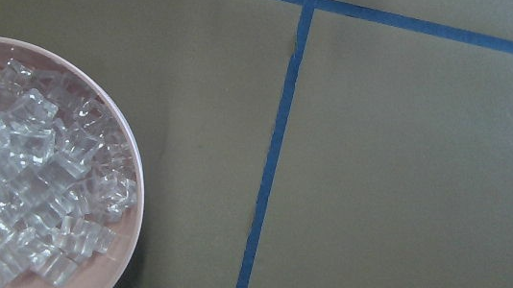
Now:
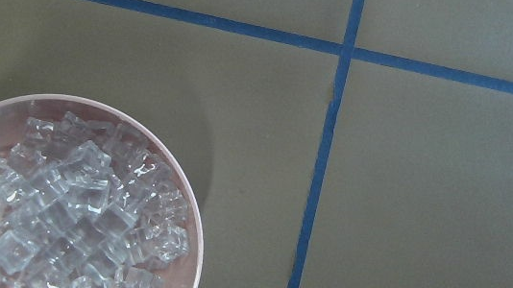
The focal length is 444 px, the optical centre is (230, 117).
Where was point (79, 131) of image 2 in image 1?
[24, 79]
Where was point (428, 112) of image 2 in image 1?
[395, 66]
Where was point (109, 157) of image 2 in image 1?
[55, 107]
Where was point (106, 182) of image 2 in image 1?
[49, 132]
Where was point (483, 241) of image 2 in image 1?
[448, 200]
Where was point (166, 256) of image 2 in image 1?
[115, 208]
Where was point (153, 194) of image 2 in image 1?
[100, 145]
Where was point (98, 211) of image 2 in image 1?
[40, 160]
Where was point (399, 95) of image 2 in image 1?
[364, 48]
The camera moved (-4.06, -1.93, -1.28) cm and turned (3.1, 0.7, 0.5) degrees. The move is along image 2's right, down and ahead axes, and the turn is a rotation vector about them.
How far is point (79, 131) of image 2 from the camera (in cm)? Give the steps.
In image 1: (24, 79)
Lens distortion: small
Corrected for the turn = (24, 79) rotated by (-3.1, -0.7, -0.5) degrees = (18, 105)
Shift in x = 18 - 79 = -61 px
Pixels from centre = 18 - 230 = -212 px
Depth = (focal length × move right - pixels from centre × move ahead) / shift = (444 × (-4.06) - (-212) × (-1.28)) / (-61) = (-1802.64 - 271.36) / (-61) = -2074 / (-61) = 34.0 cm
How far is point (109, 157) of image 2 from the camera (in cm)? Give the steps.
In image 1: (55, 107)
Lens distortion: small
Corrected for the turn = (55, 107) rotated by (-3.1, -0.7, -0.5) degrees = (49, 133)
Shift in x = 49 - 109 = -60 px
Pixels from centre = 49 - 230 = -181 px
Depth = (focal length × move right - pixels from centre × move ahead) / shift = (444 × (-4.06) - (-181) × (-1.28)) / (-60) = (-1802.64 - 231.68) / (-60) = -2034.32 / (-60) = 33.9 cm
